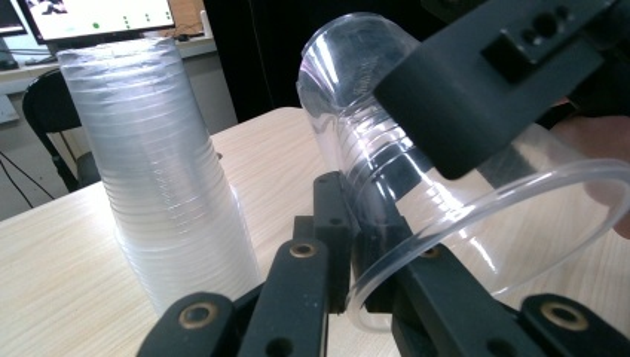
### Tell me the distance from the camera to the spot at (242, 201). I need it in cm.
37.0

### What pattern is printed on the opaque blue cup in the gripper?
None; the cup is clear plastic

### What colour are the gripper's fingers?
Black

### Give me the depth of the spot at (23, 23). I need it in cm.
113.3

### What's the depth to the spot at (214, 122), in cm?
197.1

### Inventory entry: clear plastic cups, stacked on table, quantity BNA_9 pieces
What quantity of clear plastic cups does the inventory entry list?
The entry lists BNA_9 pieces.

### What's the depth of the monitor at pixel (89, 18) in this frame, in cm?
118.1

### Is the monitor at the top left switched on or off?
Switched on

